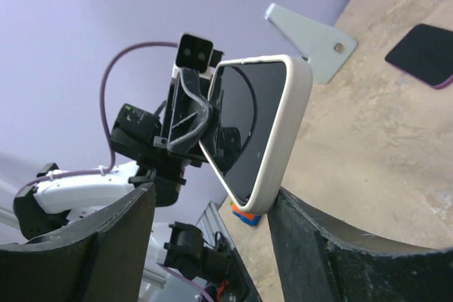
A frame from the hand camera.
Compared with the fingertips, the phone at (430, 55) sits off to the side by 318 mm to the right.
The forward offset of the phone at (430, 55) from the gripper's fingertips along the approach axis is 286 mm.
